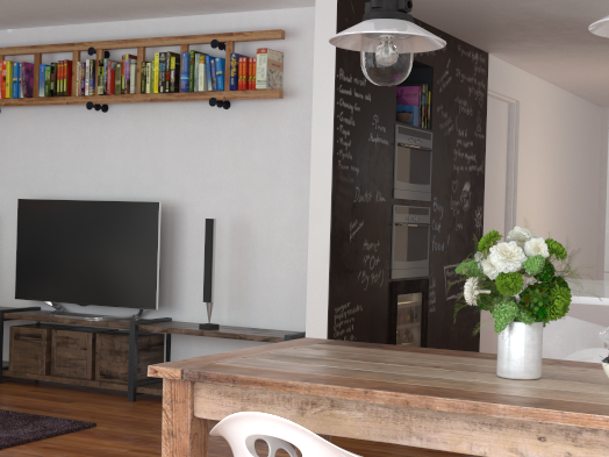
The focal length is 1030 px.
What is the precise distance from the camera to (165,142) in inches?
274

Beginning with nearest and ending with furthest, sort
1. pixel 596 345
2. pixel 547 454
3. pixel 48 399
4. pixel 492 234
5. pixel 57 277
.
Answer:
pixel 547 454, pixel 492 234, pixel 596 345, pixel 48 399, pixel 57 277

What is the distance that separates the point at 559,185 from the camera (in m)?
9.68

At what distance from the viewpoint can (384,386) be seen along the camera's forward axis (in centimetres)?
278

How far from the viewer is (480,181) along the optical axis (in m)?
7.76

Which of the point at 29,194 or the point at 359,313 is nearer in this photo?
the point at 359,313

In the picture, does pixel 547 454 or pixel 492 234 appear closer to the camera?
pixel 547 454

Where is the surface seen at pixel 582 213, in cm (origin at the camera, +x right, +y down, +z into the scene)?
(286, -16, 1045)

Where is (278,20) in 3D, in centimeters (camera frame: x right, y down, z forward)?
(-16, -131, 653)

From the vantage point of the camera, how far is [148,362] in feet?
22.3

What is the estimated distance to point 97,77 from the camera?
7.07 metres

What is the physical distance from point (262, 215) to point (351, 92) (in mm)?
1122

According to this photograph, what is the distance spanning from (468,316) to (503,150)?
5.35 feet

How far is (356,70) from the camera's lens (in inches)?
233

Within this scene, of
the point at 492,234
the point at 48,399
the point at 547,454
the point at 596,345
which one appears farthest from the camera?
the point at 48,399

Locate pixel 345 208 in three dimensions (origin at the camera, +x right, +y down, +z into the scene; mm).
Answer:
(236, -112, 5853)

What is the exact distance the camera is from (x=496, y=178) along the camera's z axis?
8374 mm

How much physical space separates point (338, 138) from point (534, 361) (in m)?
2.98

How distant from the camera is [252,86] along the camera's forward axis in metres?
6.44

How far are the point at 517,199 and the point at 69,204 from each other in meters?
3.69

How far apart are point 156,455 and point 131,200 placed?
7.87 feet

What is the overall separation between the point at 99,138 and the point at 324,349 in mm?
4098
